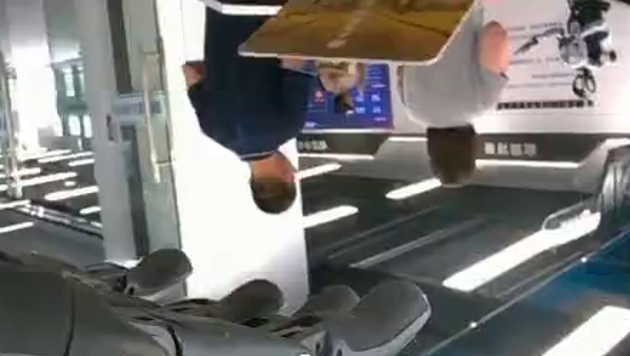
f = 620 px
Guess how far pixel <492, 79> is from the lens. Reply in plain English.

The depth of pixel <492, 79> is 228 centimeters.

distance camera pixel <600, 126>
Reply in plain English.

The image puts pixel <600, 126> at a depth of 668 centimeters.

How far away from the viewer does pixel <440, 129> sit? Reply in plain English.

Pixel <440, 129> is at a depth of 242 centimeters.

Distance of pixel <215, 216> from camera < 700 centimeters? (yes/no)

yes

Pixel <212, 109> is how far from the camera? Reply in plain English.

In camera coordinates, pixel <212, 109> has a depth of 223 centimeters.

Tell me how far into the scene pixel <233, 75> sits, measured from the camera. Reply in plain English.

The camera's distance to pixel <233, 75> comes out to 214 centimeters.

